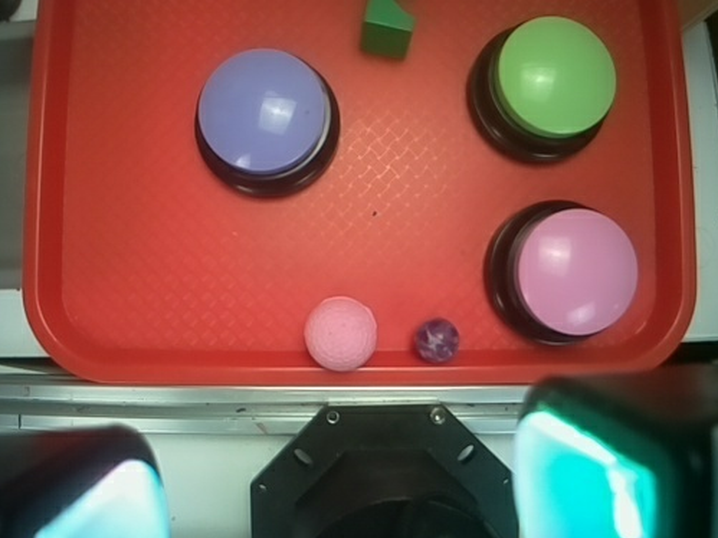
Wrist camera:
Question: Point to a pink button.
Answer: x=576, y=272

Question: Are the camera and the surface at x=23, y=307 separated by more than 6 inches? (Y/N)
Answer: Y

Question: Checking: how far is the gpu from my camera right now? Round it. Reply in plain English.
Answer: I can't tell, because I don't see any gpu.

Question: Where in the image can you see a green button?
Answer: x=554, y=75

Question: Estimate the camera's range to the surface at x=3, y=108. Round it. Reply in plain English.
Answer: The depth is 11 inches.

Question: Locate a pink dimpled ball with one point.
Answer: x=340, y=333

Question: Is there a blue-purple button in view? (Y/N)
Answer: Y

